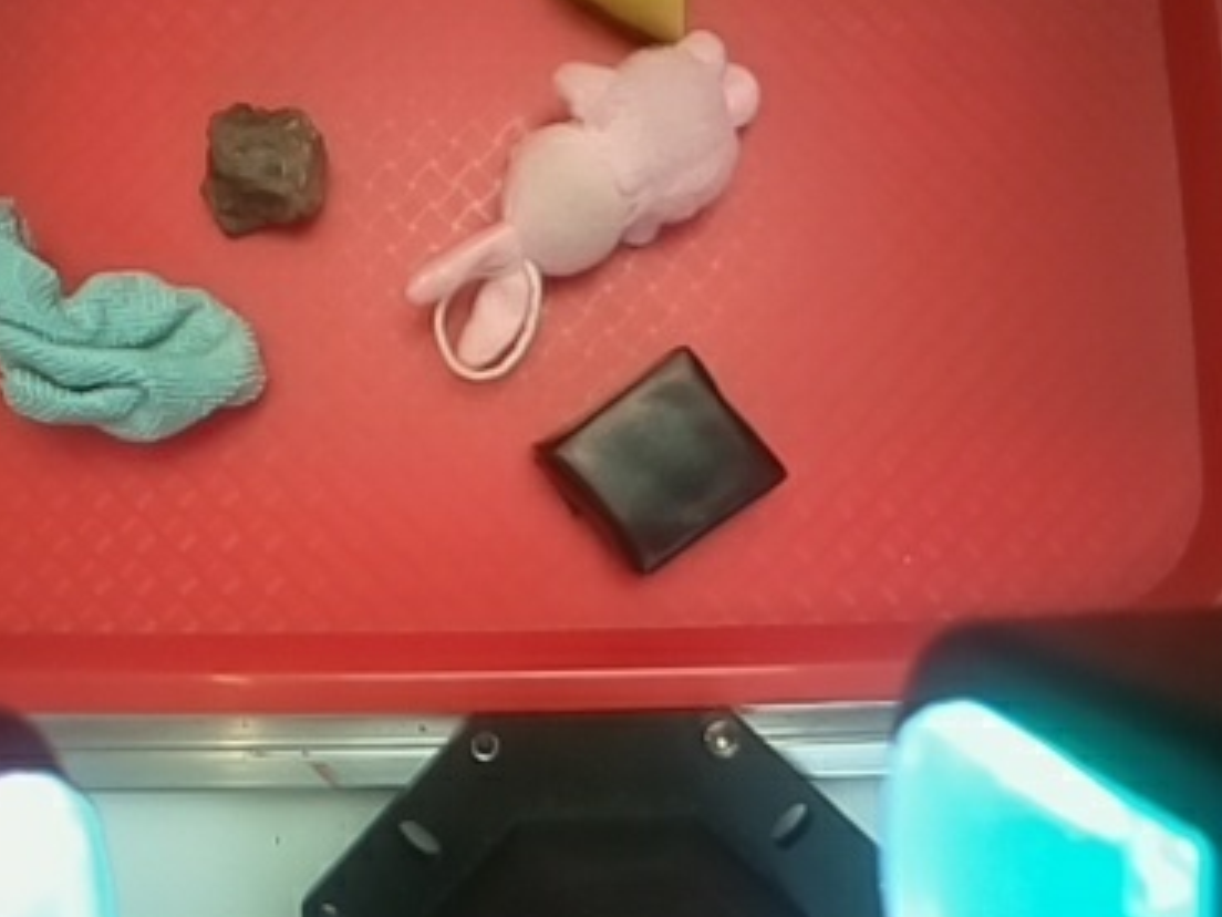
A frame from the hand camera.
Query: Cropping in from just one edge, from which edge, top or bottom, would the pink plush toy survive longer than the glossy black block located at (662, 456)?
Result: bottom
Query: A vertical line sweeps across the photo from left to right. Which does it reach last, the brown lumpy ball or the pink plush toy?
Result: the pink plush toy
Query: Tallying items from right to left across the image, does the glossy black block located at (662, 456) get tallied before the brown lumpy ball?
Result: yes
